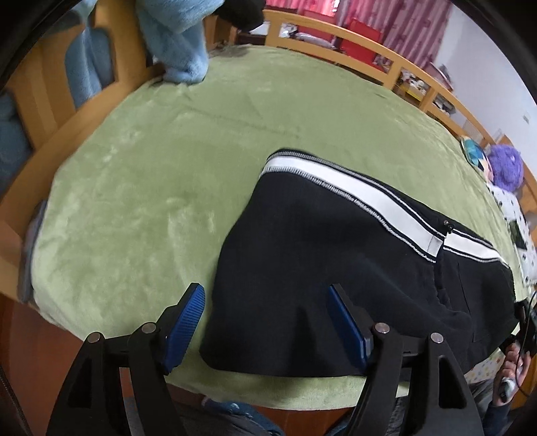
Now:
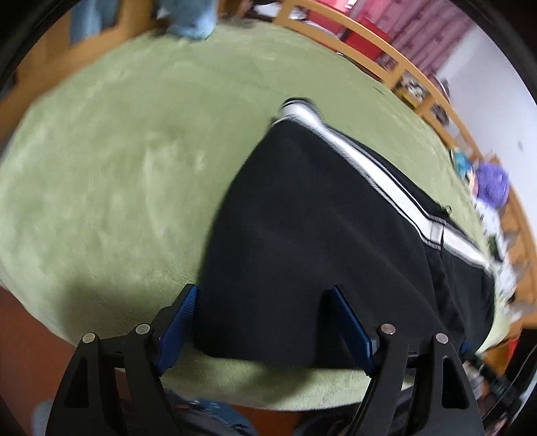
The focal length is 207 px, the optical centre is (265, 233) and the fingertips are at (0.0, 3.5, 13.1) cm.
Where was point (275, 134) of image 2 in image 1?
[263, 184]
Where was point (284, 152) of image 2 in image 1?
[274, 198]
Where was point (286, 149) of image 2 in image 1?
[276, 194]
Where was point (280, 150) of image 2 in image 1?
[270, 196]
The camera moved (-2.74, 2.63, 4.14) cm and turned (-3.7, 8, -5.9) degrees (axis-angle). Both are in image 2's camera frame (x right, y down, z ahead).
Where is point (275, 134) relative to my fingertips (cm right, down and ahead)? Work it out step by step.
In image 1: (263, 184)
Lens distortion: too large to triangulate
Depth ≈ 17.8 cm
Right of the camera ≈ 0.9 cm
Down from the camera ≈ -9.3 cm
From the fingertips = (right, down, depth) − fingertips = (0.9, -9.3, 17.8) − (0.0, 3.5, 13.1) = (0.9, -12.8, 4.7) cm
Between the fingers? no
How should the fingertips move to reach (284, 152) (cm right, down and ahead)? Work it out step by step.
In image 1: (274, 198)
Lens distortion: too large to triangulate
Depth ≈ 16.6 cm
Right of the camera ≈ 1.6 cm
Down from the camera ≈ -6.8 cm
From the fingertips = (right, down, depth) − fingertips = (1.6, -6.8, 16.6) − (0.0, 3.5, 13.1) = (1.6, -10.3, 3.5) cm
Between the fingers? no
